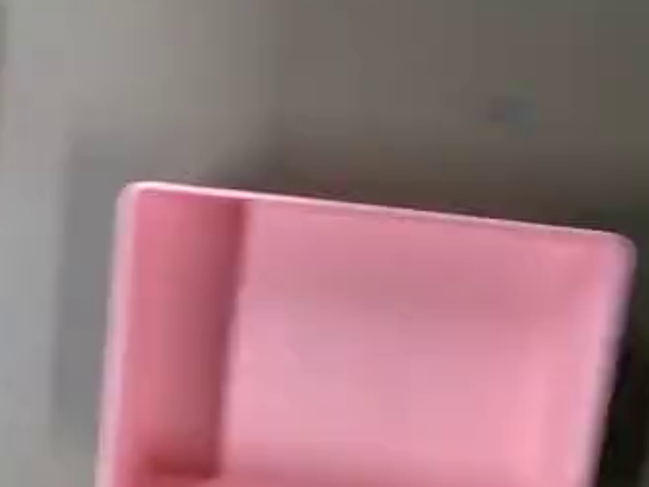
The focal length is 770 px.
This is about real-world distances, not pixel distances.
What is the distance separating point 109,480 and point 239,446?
4.43 inches

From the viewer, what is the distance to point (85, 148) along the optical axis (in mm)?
499

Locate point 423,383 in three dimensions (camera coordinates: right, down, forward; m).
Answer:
(0.066, 0.096, 0.523)

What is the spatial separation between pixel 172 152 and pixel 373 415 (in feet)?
0.73

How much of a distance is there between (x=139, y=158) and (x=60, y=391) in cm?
17.1

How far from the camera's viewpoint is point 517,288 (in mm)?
519

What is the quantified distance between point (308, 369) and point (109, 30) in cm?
26.1

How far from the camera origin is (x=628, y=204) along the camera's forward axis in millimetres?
513

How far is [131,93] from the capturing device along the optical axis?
498 millimetres

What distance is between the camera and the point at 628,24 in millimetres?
507

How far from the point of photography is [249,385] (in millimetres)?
522

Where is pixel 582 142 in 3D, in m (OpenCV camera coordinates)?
(0.163, -0.063, 0.509)

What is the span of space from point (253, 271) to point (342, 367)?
3.54 inches

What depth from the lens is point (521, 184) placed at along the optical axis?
1.670ft

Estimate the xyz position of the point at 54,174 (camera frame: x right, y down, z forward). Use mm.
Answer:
(-180, -46, 499)

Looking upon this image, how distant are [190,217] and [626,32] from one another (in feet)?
0.98

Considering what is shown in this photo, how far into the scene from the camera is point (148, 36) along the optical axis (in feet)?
1.63

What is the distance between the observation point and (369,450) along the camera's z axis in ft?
1.72
